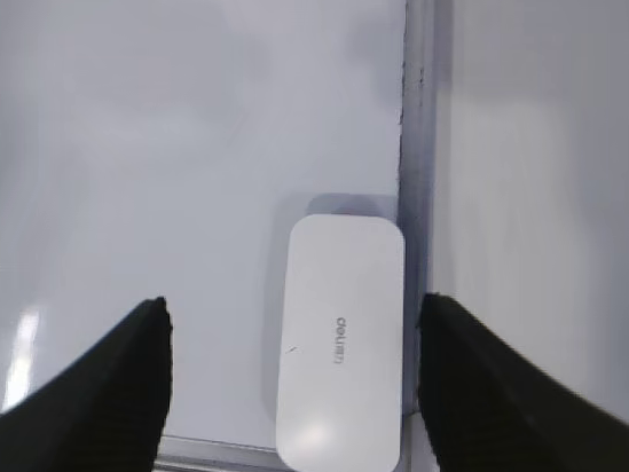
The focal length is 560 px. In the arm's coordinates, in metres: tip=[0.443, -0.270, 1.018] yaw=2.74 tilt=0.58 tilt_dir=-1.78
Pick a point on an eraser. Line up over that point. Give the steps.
Eraser: at (340, 344)
Where the gripper would land: (326, 310)
Offset right in the image ≈ 0.007 m
Offset up in the image ≈ -0.017 m
Image right, in the arm's axes = (cos(yaw), sin(yaw)) = (cos(2.74), sin(2.74)) = (-0.920, 0.391)
Image up, in the arm's axes = (-sin(yaw), cos(yaw)) = (-0.391, -0.920)
Move = offset right × image right + offset up × image up = 0.007 × (-0.920, 0.391) + (-0.017) × (-0.391, -0.920) = (0.000, 0.018) m
Target = tip + move = (0.443, -0.270) + (0.000, 0.018) = (0.443, -0.252) m
Length of the move = √(0.000² + 0.018²) = 0.018 m
Lined up before moving (within 0.02 m)? 0.018 < 0.02, so yes
